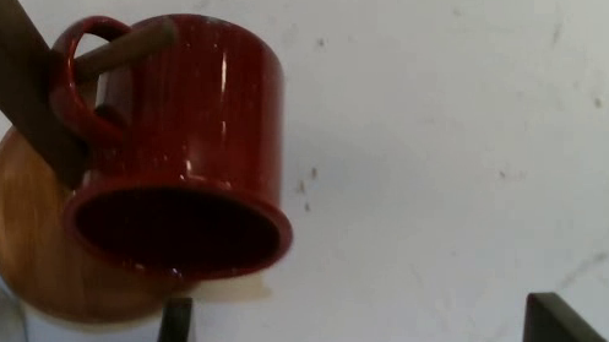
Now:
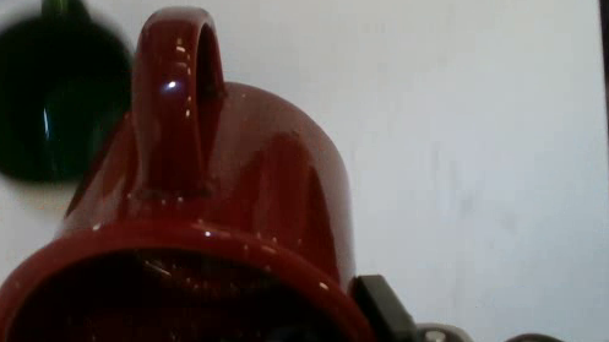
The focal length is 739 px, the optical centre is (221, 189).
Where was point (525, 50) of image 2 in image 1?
out of view
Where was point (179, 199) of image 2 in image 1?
moved
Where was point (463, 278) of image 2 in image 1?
out of view
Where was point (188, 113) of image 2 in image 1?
moved
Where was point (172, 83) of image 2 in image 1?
moved
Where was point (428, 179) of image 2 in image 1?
out of view
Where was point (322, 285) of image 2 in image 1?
moved
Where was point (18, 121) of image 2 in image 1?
out of view
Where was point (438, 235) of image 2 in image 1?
out of view
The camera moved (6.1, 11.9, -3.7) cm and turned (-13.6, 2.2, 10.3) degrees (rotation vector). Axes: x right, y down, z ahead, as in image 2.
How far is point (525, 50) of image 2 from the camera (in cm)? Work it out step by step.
Match in image 1: out of view, so can't triangulate
Depth by eye ~ 39.2 cm
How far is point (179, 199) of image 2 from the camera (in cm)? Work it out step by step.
Match in image 1: it moved, so can't triangulate
Depth by eye ~ 13.8 cm
